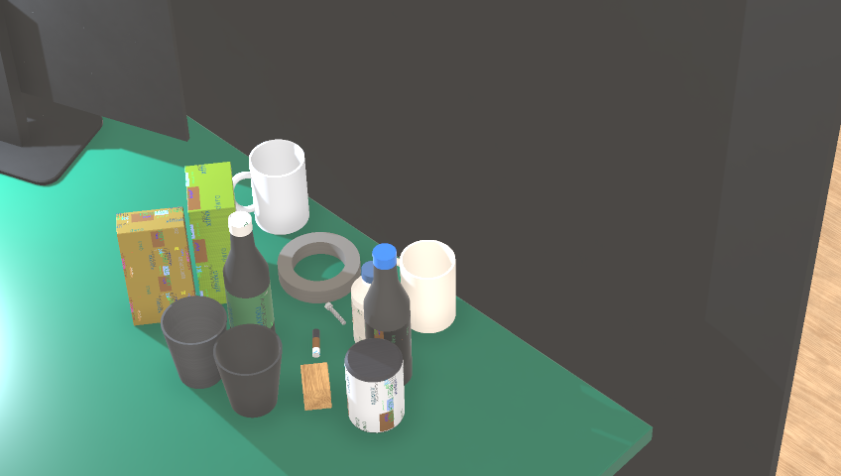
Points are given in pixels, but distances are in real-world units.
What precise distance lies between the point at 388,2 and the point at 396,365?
2.458ft

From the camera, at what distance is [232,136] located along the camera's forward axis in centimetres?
353.6

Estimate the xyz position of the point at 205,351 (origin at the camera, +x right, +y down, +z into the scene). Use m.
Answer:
(-0.278, 0.147, 2.470)

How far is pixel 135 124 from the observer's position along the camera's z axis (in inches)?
108.49

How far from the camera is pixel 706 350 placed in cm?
285.0

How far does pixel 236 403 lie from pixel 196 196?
280 millimetres

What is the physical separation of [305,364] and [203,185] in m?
0.275

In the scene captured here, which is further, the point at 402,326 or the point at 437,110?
the point at 437,110

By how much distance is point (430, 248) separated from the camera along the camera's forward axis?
2580mm

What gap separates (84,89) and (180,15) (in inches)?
27.78

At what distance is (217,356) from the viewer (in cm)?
245.7

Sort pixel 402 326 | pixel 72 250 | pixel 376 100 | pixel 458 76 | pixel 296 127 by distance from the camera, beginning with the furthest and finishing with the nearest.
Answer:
pixel 296 127
pixel 376 100
pixel 458 76
pixel 72 250
pixel 402 326

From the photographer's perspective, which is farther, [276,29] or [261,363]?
[276,29]

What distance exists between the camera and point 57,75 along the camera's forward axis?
2756 mm

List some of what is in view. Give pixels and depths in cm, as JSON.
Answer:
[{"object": "mug", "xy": [277, 186], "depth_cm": 266.8}]

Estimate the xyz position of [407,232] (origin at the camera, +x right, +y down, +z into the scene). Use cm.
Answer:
(-2.3, -0.9, 327.9)

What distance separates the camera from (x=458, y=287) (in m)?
3.256

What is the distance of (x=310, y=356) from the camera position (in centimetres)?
257.1
